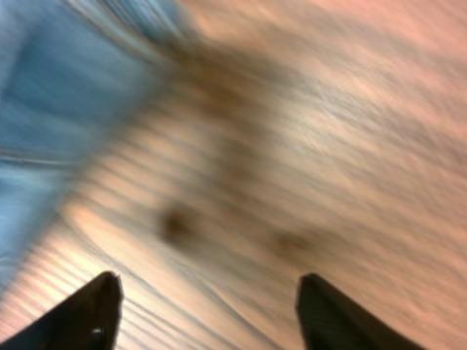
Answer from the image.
In tool coordinates, the vertical delta from the gripper's pointing axis to the jeans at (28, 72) is 5.7 cm up.
Centering the tool tip on the jeans calls for a sideways translation of 6.6 cm left.
Along the gripper's pointing direction, the jeans lie ahead of the fingertips by 4.8 cm.
